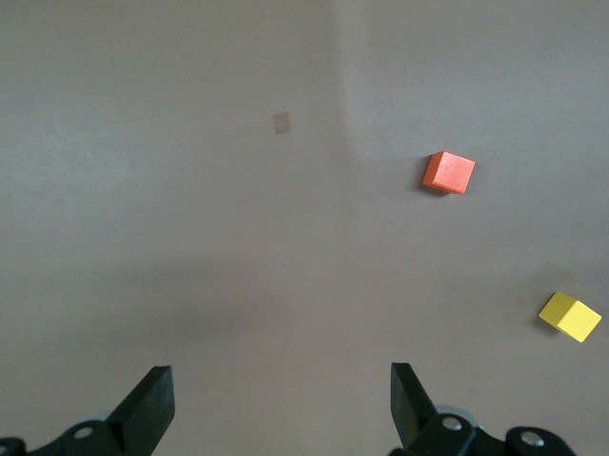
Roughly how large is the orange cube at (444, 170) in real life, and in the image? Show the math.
Actual size ≈ 6.2 cm
Edges: (428, 165), (469, 179)
Size in pixels = √((469 − 428)² + (179 − 165)²) = 43 px
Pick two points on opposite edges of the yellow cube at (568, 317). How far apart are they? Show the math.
Actual size ≈ 5.1 cm
Edges: (560, 330), (580, 301)
Size in pixels = √((580 − 560)² + (330 − 301)²) = 35 px
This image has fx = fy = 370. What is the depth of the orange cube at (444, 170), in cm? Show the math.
Distance from the camera = focal length × actual size ÷ size in pixels = 370 × 6.2 ÷ 43 = 53.3 cm
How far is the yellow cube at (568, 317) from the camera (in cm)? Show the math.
Distance from the camera = focal length × actual size ÷ size in pixels = 370 × 5.1 ÷ 35 = 53.9 cm
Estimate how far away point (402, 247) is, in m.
0.579
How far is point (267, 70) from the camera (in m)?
0.544
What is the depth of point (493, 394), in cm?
61.1
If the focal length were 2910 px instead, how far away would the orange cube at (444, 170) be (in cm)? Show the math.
Distance from the camera = focal length × actual size ÷ size in pixels = 2910 × 6.2 ÷ 43 = 419.6 cm
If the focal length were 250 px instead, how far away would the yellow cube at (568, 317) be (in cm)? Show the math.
Distance from the camera = focal length × actual size ÷ size in pixels = 250 × 5.1 ÷ 35 = 36.4 cm
